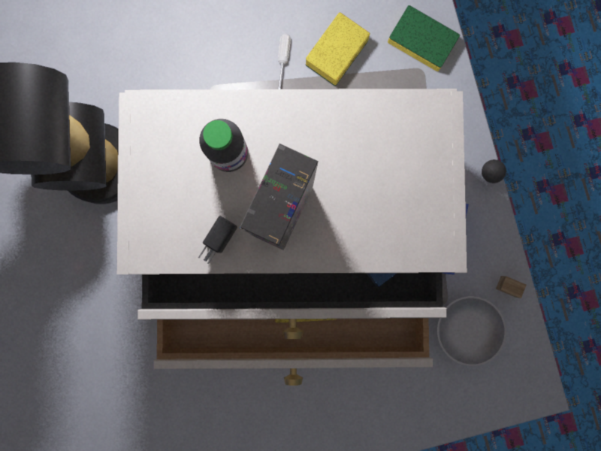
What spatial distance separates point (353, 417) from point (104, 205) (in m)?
0.549

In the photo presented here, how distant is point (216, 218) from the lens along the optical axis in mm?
756

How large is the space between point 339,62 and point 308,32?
9.1 cm

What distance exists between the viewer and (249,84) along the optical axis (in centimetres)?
104.4

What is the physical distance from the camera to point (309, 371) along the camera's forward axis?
1.015 m

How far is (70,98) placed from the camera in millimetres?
1041

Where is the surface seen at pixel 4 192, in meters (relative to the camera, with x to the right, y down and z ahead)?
(-0.501, -0.057, 1.030)

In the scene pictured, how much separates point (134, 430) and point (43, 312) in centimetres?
24.8

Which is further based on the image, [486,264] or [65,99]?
[486,264]

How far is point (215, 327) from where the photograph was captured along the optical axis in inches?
36.03

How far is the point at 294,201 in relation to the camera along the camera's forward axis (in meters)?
0.560

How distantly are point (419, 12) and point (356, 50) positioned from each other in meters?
0.129

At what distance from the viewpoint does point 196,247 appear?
753 millimetres

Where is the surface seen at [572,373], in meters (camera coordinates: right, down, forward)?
(0.750, 0.408, 1.679)

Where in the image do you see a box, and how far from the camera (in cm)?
[280, 197], 56.0 cm

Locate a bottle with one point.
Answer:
[224,145]

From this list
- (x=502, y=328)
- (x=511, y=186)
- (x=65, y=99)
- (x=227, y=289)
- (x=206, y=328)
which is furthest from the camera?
(x=511, y=186)

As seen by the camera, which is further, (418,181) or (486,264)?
(486,264)

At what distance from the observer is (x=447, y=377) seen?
3.333 feet
